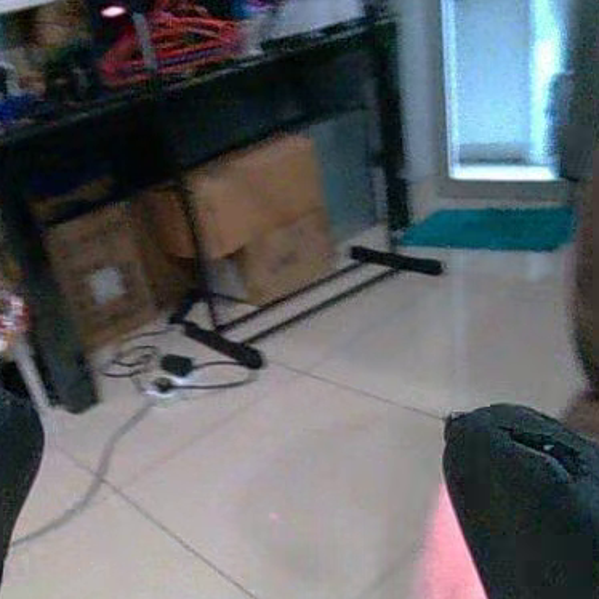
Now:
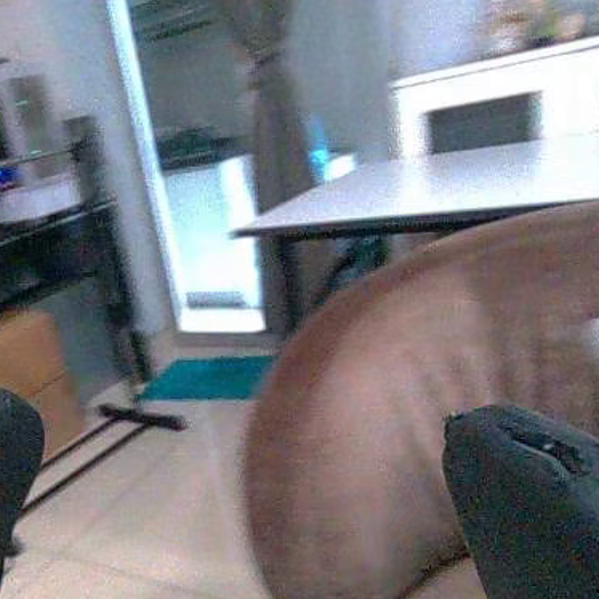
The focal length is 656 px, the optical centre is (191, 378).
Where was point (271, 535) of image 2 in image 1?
out of view
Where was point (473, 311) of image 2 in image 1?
out of view
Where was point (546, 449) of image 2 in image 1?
on the gripper
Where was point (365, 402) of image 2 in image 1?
out of view
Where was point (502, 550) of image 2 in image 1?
on the gripper
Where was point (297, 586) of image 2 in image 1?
out of view
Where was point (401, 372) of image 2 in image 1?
out of view
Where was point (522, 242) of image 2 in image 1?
out of view
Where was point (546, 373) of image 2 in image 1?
out of view
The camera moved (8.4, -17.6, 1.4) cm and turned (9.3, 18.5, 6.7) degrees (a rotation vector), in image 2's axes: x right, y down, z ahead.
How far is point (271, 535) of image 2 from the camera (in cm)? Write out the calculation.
Match in image 1: out of view, so can't triangulate
Depth ≈ 68.0 cm
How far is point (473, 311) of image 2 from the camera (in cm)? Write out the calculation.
Match in image 1: out of view, so can't triangulate
Depth ≈ 76.0 cm
